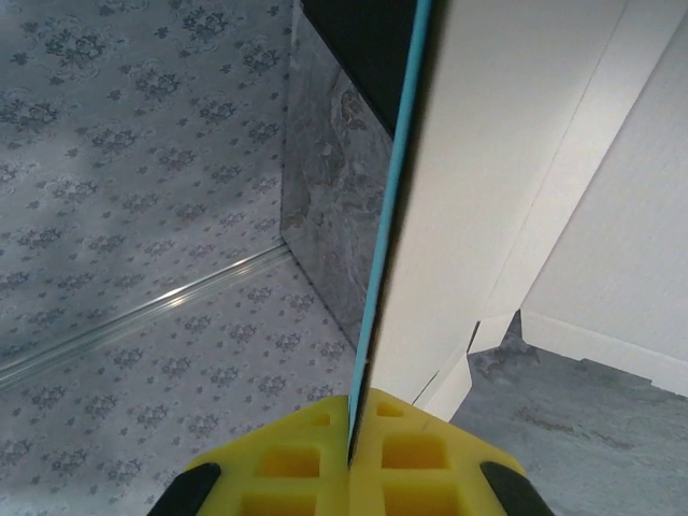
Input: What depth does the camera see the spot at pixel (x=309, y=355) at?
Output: 796 millimeters
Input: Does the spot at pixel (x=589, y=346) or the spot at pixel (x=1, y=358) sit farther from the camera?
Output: The spot at pixel (x=1, y=358)
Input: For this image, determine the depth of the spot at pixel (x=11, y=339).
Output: 662 millimeters
